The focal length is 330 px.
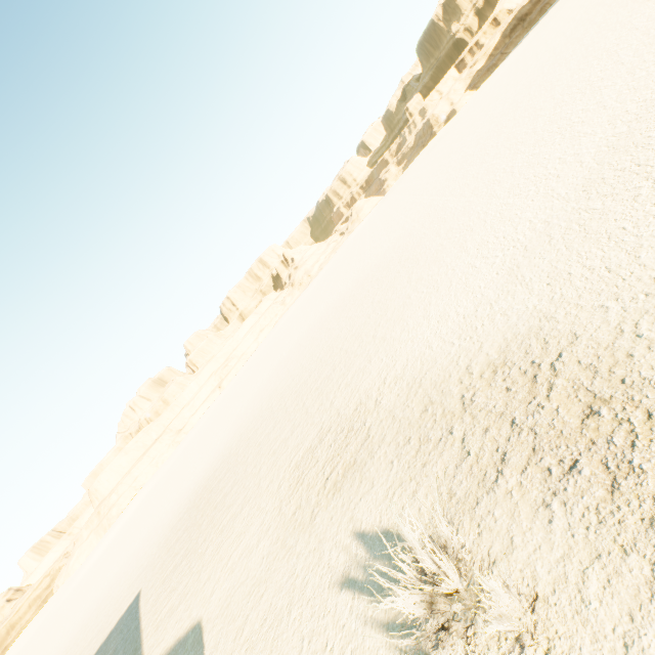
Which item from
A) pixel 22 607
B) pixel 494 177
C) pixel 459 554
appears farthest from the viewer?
pixel 22 607

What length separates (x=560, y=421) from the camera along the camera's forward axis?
5.01 m

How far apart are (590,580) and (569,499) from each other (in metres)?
0.89

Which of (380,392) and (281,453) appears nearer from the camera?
(380,392)

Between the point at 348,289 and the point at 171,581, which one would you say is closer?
the point at 171,581

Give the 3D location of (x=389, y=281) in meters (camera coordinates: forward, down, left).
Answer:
(20.06, -2.79, -3.79)

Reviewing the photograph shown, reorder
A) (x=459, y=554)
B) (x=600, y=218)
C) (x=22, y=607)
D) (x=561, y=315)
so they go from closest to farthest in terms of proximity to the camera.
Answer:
(x=459, y=554) → (x=561, y=315) → (x=600, y=218) → (x=22, y=607)

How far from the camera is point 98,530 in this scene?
68.2 metres

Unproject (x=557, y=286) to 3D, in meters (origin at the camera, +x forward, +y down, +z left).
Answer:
(7.20, -0.91, -5.05)

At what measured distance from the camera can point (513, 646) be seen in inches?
140

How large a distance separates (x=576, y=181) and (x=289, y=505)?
43.4 feet

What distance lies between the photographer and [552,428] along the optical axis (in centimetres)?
504

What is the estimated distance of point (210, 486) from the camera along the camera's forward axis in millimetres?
21797

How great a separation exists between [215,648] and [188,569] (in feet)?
22.5

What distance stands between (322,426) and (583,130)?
14.5 meters

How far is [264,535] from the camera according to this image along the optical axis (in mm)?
10469

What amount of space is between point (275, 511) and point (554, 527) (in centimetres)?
907

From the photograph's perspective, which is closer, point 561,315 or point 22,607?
point 561,315

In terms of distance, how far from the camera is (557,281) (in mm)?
7289

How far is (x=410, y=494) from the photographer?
21.3ft

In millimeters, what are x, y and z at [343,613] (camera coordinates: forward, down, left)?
(5863, 5121, -284)

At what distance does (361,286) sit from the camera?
26859 millimetres

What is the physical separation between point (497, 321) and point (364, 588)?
6376 millimetres
